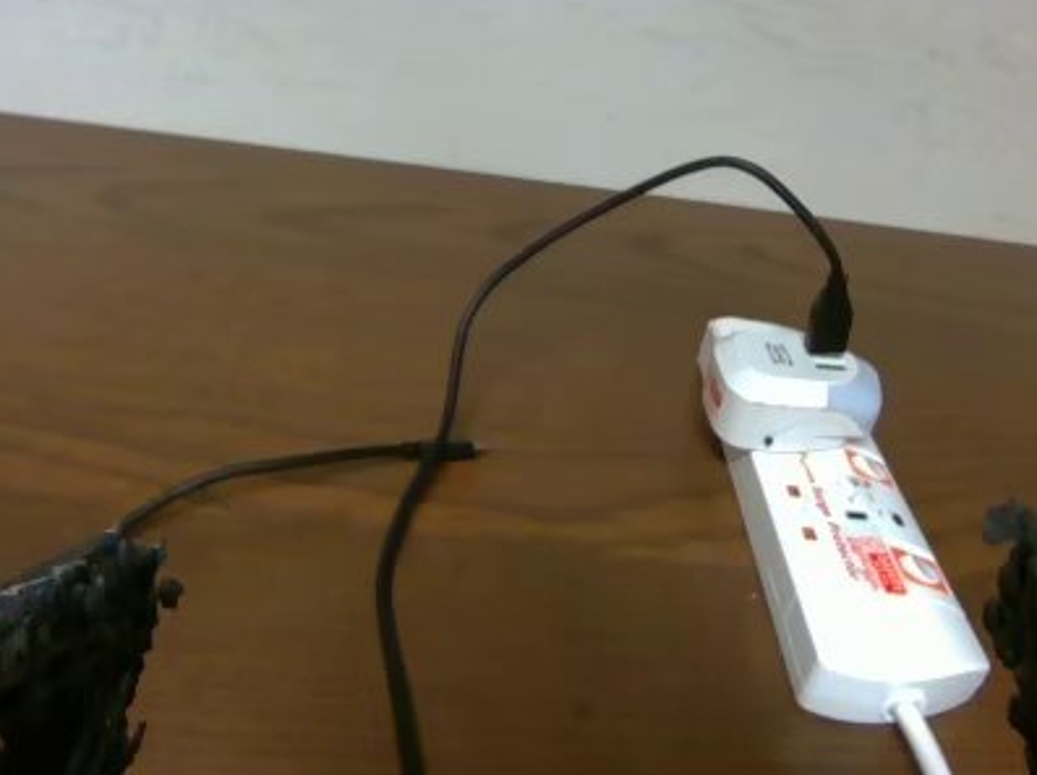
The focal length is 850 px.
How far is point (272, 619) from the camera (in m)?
0.274
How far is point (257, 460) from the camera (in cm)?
33.4
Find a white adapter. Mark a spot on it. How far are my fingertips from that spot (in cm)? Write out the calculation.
Where the fingertips would meet: pixel (554, 612), depth: about 9.5 cm
White adapter: pixel (886, 661), depth: about 26.1 cm
Forward = object depth - fingertip depth = 26.1 - 9.5 = 16.6 cm
Right of the fingertips: about 10.3 cm
Down from the fingertips: about 7.7 cm
Straight-line distance = sqrt(forward^2 + right^2 + down^2) = sqrt(16.6^2 + 10.3^2 + 7.7^2) = 21.0 cm
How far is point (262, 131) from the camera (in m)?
0.586
